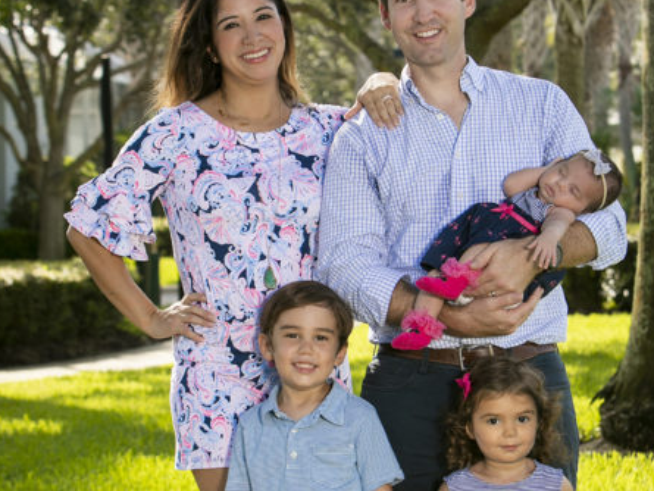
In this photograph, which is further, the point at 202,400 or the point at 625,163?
the point at 625,163

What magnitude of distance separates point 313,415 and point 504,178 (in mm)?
899

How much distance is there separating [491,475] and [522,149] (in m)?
0.98

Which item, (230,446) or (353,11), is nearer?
(230,446)

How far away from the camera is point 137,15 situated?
2022 cm

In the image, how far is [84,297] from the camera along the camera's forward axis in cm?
1390

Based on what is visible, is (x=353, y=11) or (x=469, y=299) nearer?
(x=469, y=299)

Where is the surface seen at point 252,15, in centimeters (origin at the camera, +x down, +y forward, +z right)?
(-75, 352, -24)

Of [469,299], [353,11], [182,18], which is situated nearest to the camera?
[469,299]

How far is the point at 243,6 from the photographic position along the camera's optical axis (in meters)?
3.52

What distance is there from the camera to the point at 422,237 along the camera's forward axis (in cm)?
323

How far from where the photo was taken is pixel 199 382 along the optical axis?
339 centimetres

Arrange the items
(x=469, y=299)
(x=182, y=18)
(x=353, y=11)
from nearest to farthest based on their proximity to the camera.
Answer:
(x=469, y=299), (x=182, y=18), (x=353, y=11)

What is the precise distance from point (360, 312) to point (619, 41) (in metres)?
23.5

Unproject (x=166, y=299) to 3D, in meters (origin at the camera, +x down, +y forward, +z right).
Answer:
(0.92, 18.52, -2.73)

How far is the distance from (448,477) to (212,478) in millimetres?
739

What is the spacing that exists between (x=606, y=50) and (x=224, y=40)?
21209 mm

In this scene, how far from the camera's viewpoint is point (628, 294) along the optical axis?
47.1 ft

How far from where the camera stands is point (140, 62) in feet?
79.9

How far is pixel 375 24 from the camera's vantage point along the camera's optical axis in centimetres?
3111

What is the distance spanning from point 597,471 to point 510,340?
9.75ft

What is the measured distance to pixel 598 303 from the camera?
14616 mm

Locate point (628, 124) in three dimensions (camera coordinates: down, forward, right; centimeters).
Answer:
(-326, 2902, 809)
